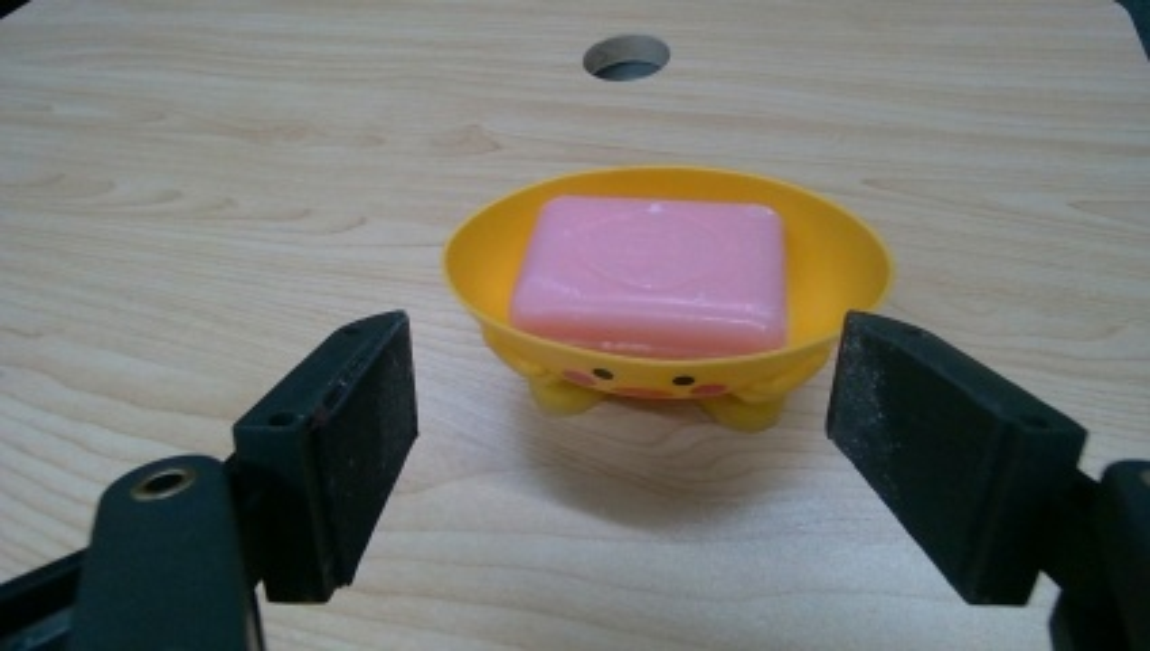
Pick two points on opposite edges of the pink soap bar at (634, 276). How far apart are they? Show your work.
True size ≈ 7.4 cm
Edge pixels: (523, 272), (786, 283)
Size in pixels = sqrt((786 - 523)^2 + (283 - 272)^2) = 263 px
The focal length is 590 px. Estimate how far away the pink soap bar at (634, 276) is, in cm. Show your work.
Distance = focal length * true size / size in pixels = 590 * 7.4 / 263 = 16.6 cm
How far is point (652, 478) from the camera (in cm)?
18.7
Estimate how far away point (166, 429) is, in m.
0.223
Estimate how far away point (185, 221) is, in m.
0.299
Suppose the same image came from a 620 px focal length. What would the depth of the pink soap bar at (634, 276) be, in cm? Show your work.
Distance = focal length * true size / size in pixels = 620 * 7.4 / 263 = 17.4 cm
